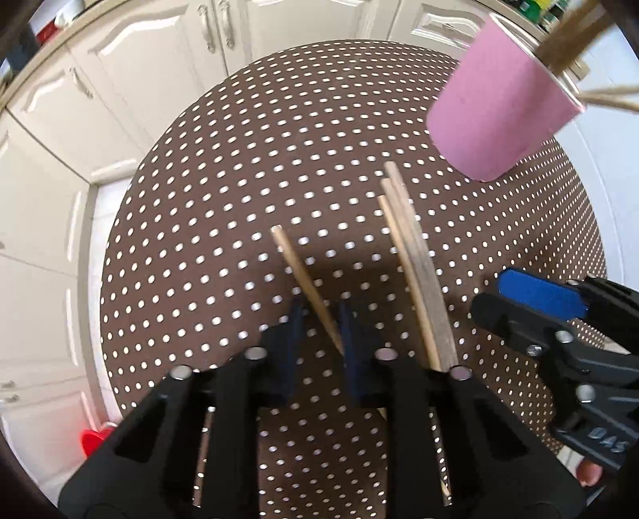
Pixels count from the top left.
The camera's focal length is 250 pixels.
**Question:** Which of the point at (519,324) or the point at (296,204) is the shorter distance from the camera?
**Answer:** The point at (519,324) is closer to the camera.

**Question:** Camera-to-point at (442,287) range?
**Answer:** That's 13.5 centimeters.

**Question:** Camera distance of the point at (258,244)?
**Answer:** Around 13.1 centimeters.

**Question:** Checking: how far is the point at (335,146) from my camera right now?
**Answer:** The depth is 15.0 centimeters.

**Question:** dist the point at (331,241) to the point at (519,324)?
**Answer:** 10.2 centimeters or so.

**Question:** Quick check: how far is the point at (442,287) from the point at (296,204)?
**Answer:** I'd say 10.0 centimeters.

